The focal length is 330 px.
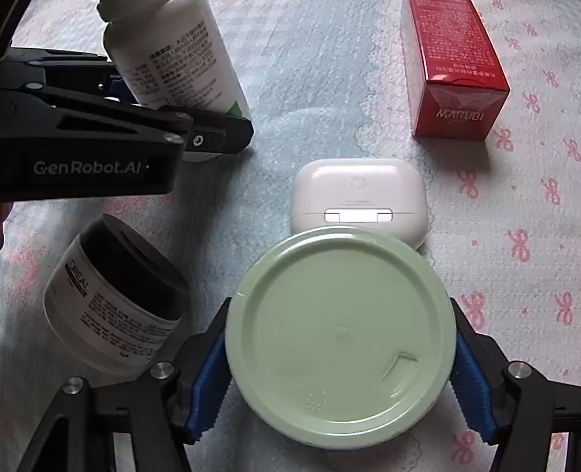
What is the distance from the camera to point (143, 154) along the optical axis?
0.292 ft

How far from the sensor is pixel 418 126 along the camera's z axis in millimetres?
145

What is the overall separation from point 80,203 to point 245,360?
0.150 metres

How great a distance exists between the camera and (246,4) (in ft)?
0.700

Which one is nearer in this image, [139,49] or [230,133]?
[139,49]

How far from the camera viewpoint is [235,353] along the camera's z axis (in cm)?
9.1

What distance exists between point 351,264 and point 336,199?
0.041 m

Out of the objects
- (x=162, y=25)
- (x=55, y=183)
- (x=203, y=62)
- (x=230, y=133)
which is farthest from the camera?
(x=230, y=133)

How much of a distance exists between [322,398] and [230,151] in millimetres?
119

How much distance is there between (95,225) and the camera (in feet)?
0.362

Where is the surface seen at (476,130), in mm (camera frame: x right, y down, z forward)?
(91, -53, 138)

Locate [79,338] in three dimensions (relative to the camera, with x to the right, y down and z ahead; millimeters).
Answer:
(-77, 37, 97)

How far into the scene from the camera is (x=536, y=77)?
0.151 metres

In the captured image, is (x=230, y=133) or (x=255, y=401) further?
(x=230, y=133)

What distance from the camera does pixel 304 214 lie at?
0.435ft

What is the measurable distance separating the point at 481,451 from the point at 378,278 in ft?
0.309

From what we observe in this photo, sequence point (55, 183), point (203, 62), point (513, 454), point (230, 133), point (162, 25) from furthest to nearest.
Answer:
point (230, 133), point (203, 62), point (162, 25), point (55, 183), point (513, 454)

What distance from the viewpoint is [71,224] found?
0.166 meters

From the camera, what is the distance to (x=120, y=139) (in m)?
0.082

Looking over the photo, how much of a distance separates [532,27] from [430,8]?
0.420 ft

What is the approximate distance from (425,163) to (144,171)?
0.123 m

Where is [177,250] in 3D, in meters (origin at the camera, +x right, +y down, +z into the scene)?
(-0.054, 0.007, 0.151)

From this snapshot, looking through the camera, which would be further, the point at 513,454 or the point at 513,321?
the point at 513,321
